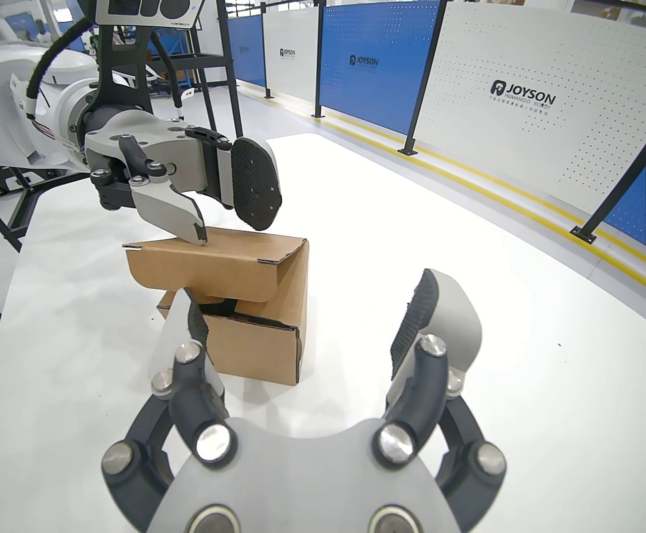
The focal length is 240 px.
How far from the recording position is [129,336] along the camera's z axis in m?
0.219

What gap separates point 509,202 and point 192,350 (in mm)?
2158

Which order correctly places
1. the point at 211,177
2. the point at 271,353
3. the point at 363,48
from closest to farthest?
the point at 271,353, the point at 211,177, the point at 363,48

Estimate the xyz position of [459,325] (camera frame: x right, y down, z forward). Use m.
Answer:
(0.048, 0.018, 0.080)

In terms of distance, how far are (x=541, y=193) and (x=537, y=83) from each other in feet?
2.463

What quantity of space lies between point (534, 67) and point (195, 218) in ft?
7.095

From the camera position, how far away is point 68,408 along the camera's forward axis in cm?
17.5

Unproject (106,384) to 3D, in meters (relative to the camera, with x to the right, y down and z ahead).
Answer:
(-0.160, 0.088, 0.189)

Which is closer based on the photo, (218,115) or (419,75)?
(419,75)

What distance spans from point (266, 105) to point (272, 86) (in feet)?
1.089

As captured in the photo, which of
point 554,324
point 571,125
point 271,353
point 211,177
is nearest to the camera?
point 271,353

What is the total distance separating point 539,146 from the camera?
1.458m

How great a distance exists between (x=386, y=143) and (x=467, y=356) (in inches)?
107.55

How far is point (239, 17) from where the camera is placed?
3.297 metres

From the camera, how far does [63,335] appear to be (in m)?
0.218

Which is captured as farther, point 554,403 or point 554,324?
point 554,324

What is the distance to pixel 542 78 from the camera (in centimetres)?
128.3

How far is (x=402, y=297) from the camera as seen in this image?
0.821 feet

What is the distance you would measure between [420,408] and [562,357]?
24.0 centimetres

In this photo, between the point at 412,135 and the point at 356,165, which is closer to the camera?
the point at 356,165

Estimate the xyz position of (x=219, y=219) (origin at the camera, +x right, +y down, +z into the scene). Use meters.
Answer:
(-0.132, -0.070, 0.349)

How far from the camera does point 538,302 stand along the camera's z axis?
245mm

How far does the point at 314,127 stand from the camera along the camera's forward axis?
266.3cm
